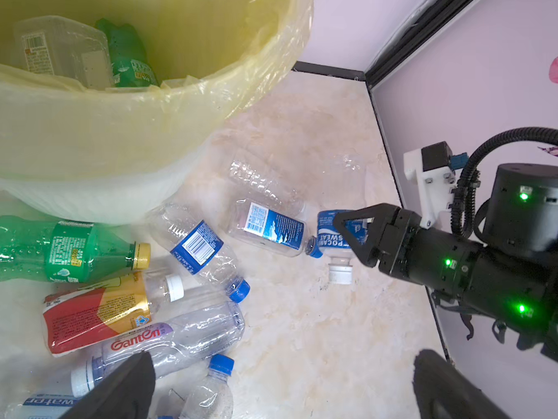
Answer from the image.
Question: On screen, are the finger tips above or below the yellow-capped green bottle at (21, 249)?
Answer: Below

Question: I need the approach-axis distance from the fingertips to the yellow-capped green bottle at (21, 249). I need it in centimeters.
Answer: 16.6 cm

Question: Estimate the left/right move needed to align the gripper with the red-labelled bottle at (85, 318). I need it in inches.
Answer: Left by 7.6 in

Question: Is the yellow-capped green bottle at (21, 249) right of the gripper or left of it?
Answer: Left

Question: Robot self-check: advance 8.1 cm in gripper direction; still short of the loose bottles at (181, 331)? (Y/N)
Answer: Y

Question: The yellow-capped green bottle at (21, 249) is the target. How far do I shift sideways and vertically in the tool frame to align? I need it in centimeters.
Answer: Left by 25.0 cm, down by 6.5 cm

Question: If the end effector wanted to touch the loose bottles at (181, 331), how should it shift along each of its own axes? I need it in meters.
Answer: Left by 0.113 m, down by 0.172 m, forward by 0.168 m

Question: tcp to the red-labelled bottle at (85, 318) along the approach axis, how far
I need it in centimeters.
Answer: 14.3 cm

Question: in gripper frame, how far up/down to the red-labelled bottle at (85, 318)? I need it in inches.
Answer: Down by 4.9 in

